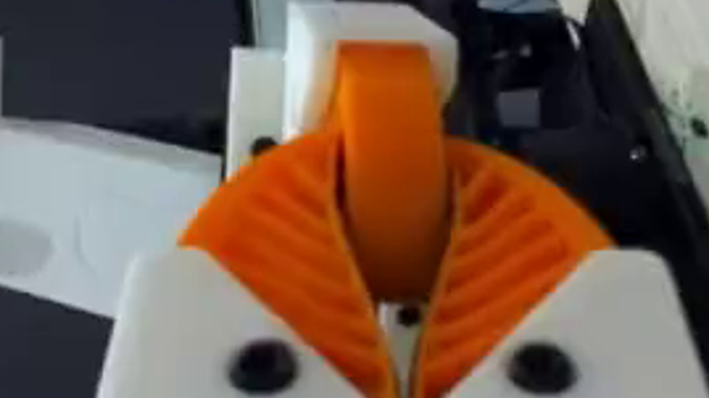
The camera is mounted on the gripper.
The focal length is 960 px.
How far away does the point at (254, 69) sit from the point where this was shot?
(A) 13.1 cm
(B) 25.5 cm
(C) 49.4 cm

(B) 25.5 cm

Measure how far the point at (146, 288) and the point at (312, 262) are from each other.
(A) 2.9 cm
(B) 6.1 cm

(A) 2.9 cm

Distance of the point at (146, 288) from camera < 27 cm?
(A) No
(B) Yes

(B) Yes

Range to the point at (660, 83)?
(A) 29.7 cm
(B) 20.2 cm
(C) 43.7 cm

(C) 43.7 cm

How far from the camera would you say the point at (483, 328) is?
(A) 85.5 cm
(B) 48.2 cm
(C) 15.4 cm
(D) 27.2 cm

(C) 15.4 cm

